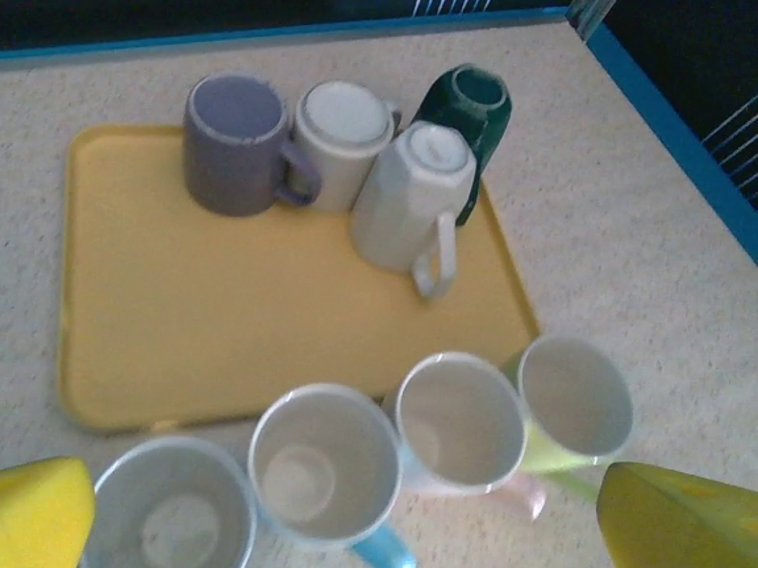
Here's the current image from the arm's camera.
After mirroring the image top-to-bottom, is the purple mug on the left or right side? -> Left.
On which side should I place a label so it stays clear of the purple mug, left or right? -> Right.
